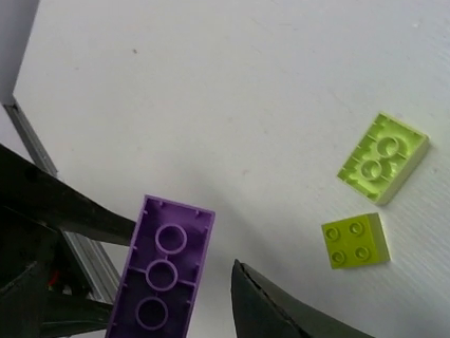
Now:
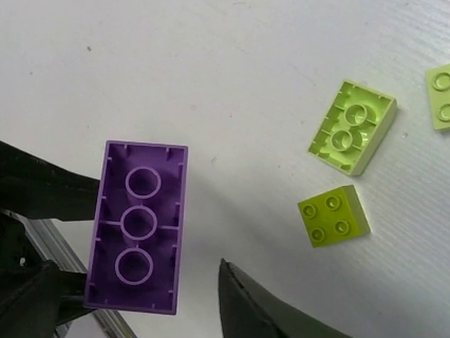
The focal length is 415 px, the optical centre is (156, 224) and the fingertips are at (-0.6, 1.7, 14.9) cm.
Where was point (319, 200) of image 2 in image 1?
[343, 224]
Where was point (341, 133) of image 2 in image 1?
[371, 163]
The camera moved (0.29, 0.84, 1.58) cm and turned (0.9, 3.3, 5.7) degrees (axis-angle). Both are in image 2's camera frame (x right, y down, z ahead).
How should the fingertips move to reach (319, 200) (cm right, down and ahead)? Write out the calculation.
In image 1: (343, 224)
Lens distortion: small, but the point shifts too little to triangulate reliably
Depth by eye ≈ 26.1 cm
Right of the camera = (x − centre x) × depth ÷ focal length = (319 − 156) × 26.1 ÷ 415 = 10.3 cm
Down from the camera = (y − centre y) × depth ÷ focal length = (200 − 224) × 26.1 ÷ 415 = -1.5 cm
From the fingertips = (right, down, depth) − fingertips = (10.3, -1.5, 26.1) − (-0.6, 1.7, 14.9) = (10.9, -3.2, 11.2) cm
Would the fingertips close on that exact spot? no
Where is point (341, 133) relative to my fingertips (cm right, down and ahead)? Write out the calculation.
In image 1: (371, 163)
Lens distortion: small
Corrected for the turn = (371, 163) rotated by (-0.9, -3.3, -5.7) degrees = (335, 152)
Disparity in y = 152 − 133 = 19 px
Pixels from centre = 152 − 224 = -72 px
Depth = (focal length × move down − pixels from centre × move ahead) ÷ disparity = (415 × 0.84 − (-72) × 1.58) ÷ 19 = (348.6 − (-113.76)) ÷ 19 = 462.36 ÷ 19 = 24.3 cm
Right of the camera = (x − centre x) × depth ÷ focal length = (341 − 156) × 24.3 ÷ 415 = 10.8 cm
Down from the camera = (y − centre y) × depth ÷ focal length = (133 − 224) × 24.3 ÷ 415 = -5.3 cm
From the fingertips = (right, down, depth) − fingertips = (10.8, -5.3, 24.3) − (-0.6, 1.7, 14.9) = (11.4, -7.0, 9.4) cm
Would the fingertips close on that exact spot? no
